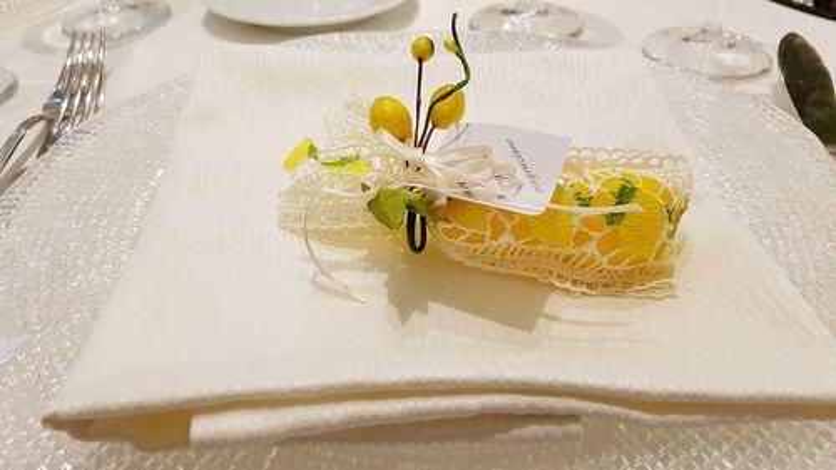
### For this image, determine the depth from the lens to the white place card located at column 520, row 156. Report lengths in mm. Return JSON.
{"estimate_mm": 451}

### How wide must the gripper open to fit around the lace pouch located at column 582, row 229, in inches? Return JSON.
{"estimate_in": 2.2}

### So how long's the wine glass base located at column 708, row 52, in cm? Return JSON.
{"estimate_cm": 8.1}

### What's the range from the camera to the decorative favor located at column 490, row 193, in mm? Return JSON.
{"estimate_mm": 424}

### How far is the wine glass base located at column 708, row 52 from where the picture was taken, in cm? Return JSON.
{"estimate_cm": 68.3}

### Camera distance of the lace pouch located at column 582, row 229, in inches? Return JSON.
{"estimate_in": 16.8}

